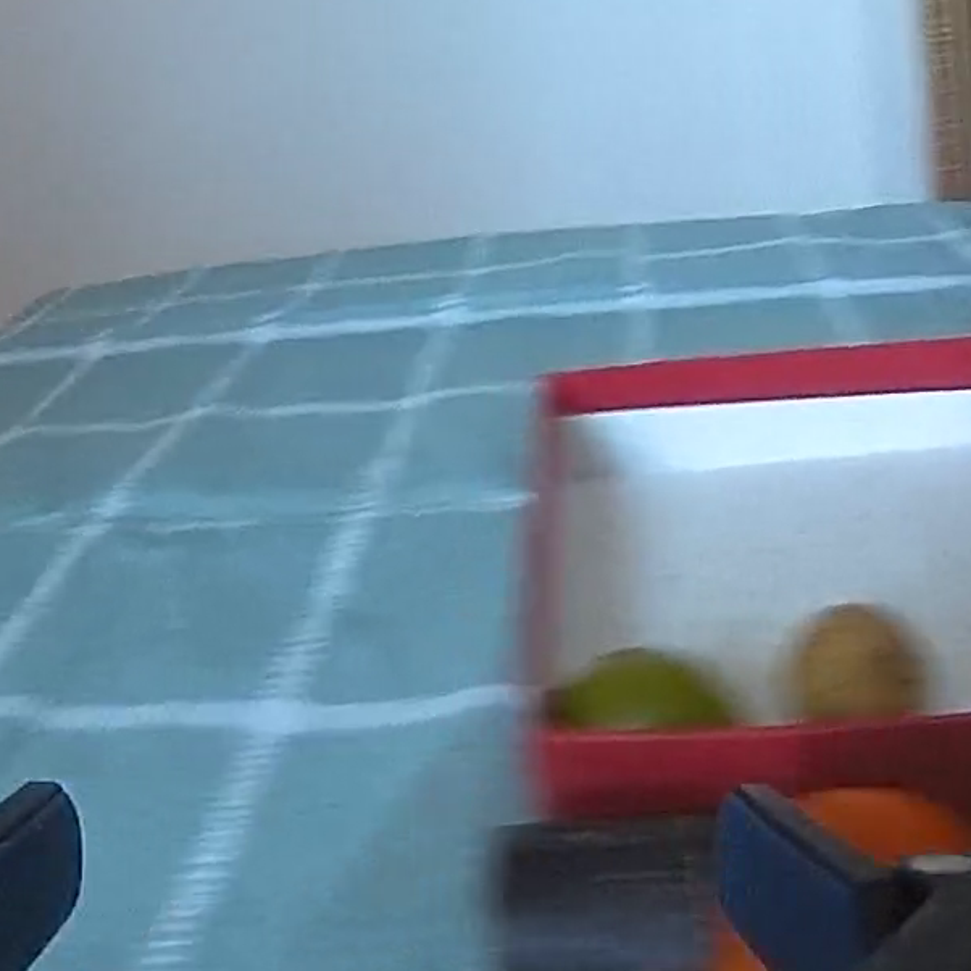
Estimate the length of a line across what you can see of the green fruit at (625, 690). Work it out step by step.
Actual size ≈ 3.0 cm
Edge pixels: (554, 690), (723, 690)
Size in pixels = 723 - 554 = 169 px
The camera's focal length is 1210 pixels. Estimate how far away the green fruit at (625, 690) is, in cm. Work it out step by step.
Distance from the camera = focal length × actual size / size in pixels = 1210 × 3.0 / 169 = 21.5 cm
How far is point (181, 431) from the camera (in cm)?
45.2
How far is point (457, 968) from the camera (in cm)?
19.4
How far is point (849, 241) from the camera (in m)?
0.59
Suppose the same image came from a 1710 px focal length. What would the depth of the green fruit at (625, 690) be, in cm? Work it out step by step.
Distance from the camera = focal length × actual size / size in pixels = 1710 × 3.0 / 169 = 30.4 cm
